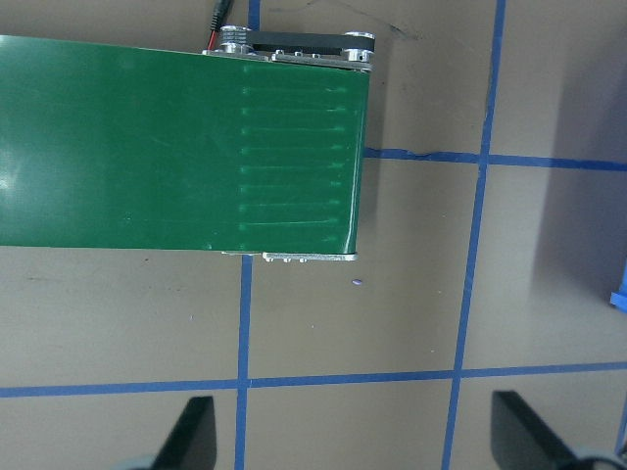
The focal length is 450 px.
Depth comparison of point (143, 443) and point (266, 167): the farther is point (143, 443).
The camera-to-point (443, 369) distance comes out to 502 millimeters.
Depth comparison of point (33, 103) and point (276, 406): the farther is point (276, 406).
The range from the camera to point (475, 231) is 477 millimeters.
